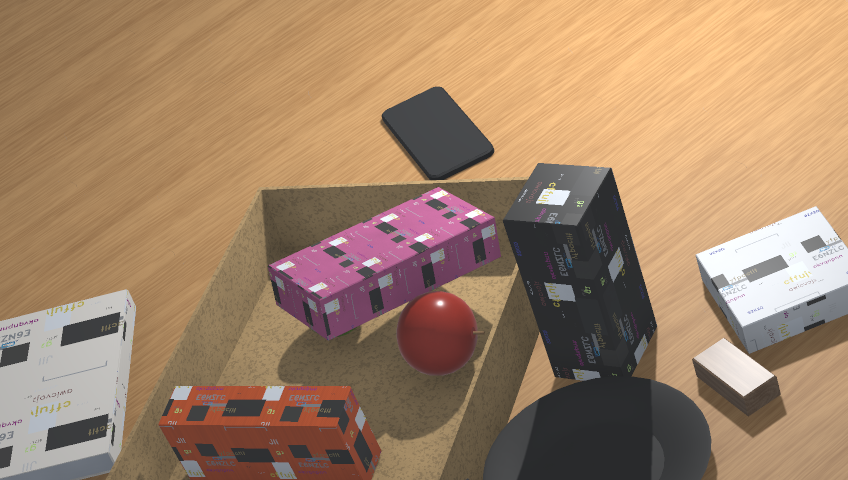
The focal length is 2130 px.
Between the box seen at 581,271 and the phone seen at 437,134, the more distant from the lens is the phone.
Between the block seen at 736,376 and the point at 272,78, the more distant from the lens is the point at 272,78.
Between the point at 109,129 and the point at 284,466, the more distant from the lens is the point at 109,129.
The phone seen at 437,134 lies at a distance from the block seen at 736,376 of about 52 centimeters.
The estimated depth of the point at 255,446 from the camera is 178 centimeters.
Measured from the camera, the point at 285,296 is 186 centimeters away.
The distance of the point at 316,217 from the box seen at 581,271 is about 40 centimeters.
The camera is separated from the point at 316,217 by 205 centimeters.
